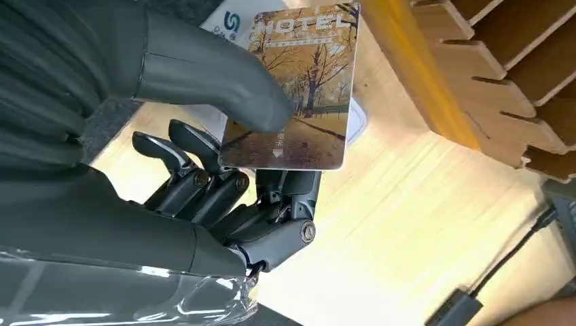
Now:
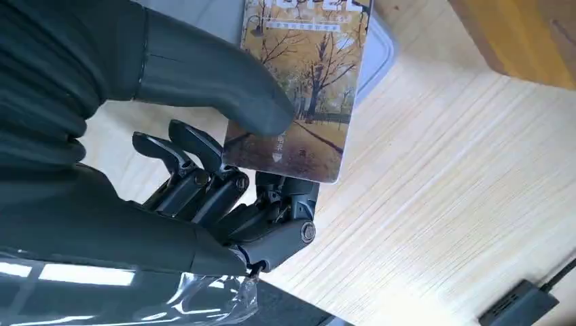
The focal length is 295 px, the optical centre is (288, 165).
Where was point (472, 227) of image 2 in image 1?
[419, 247]
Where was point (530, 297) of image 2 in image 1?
[462, 303]
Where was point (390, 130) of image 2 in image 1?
[360, 172]
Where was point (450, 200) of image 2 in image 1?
[402, 226]
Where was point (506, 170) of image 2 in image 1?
[441, 202]
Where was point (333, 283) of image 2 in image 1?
[312, 298]
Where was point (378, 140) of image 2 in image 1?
[351, 179]
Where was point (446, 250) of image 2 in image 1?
[400, 267]
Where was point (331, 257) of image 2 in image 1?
[312, 275]
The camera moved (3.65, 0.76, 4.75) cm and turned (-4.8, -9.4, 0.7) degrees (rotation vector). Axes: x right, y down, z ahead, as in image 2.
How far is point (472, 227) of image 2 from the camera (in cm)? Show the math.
Match in image 1: (419, 247)
Lens distortion: small
Without the rotation = (419, 247) rotated by (4.8, 9.4, -0.7) degrees = (480, 225)
Shift in x = 480 - 472 = 8 px, too small to triangulate
Depth ≈ 26.2 cm
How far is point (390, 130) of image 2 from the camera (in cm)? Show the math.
Match in image 1: (360, 172)
Lens distortion: small
Without the rotation = (360, 172) rotated by (4.8, 9.4, -0.7) degrees = (414, 146)
Shift in x = 414 - 390 = 24 px
Pixels from centre = 414 - 288 = 126 px
Depth = (focal length × move right - pixels from centre × move ahead) / shift = (295 × 3.65 - 126 × 4.75) / 24 = (1076.75 - 598.5) / 24 = 478.25 / 24 = 19.9 cm
